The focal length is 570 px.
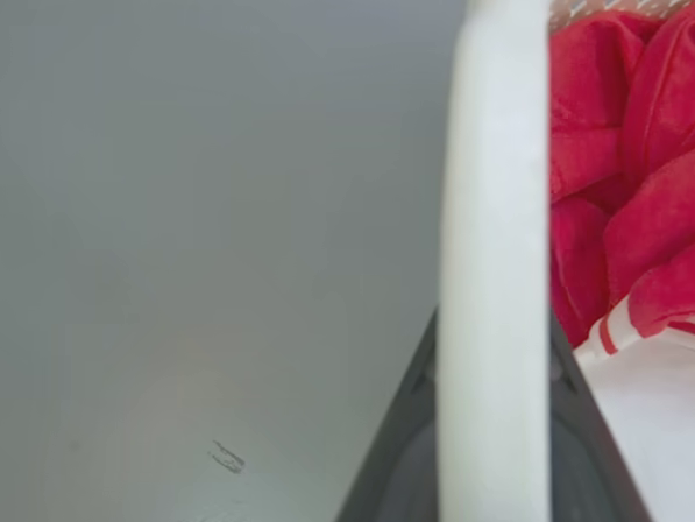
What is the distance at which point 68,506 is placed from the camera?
298 millimetres

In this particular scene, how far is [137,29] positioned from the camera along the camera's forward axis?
14.81 inches

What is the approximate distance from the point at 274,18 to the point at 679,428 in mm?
333

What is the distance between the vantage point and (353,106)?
359mm

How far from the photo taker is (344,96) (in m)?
0.362

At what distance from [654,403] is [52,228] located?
34.4 cm

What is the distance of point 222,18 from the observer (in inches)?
14.83

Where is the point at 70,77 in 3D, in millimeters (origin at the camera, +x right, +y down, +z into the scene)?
(-161, -109, 375)

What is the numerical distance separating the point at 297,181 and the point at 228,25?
117 millimetres

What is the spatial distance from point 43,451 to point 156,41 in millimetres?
240

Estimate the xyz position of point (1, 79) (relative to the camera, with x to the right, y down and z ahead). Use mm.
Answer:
(-198, -105, 374)

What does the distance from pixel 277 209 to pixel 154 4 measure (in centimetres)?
16.0

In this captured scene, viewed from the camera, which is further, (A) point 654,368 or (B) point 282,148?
(B) point 282,148

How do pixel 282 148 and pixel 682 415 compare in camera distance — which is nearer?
pixel 682 415

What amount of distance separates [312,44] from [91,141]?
0.144 metres

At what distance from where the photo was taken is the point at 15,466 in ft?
1.023

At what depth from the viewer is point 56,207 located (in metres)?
0.373

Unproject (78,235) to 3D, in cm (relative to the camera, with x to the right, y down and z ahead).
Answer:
(-15.2, -1.4, 36.5)

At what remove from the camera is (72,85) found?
0.376 m

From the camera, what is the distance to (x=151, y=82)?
376 mm
